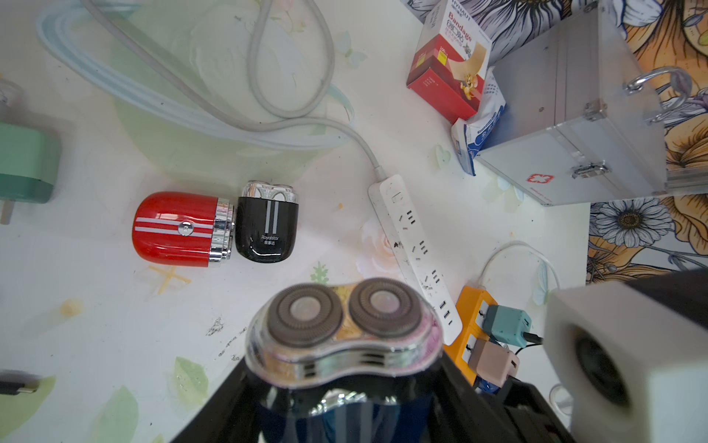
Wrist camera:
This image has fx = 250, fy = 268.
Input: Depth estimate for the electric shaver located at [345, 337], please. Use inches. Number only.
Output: 2.6
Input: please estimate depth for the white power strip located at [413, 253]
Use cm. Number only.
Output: 31.3
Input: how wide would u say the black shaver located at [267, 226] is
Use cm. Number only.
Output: 5.4
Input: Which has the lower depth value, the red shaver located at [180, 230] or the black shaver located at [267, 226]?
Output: red shaver
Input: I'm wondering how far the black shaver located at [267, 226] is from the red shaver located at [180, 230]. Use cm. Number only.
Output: 6.5
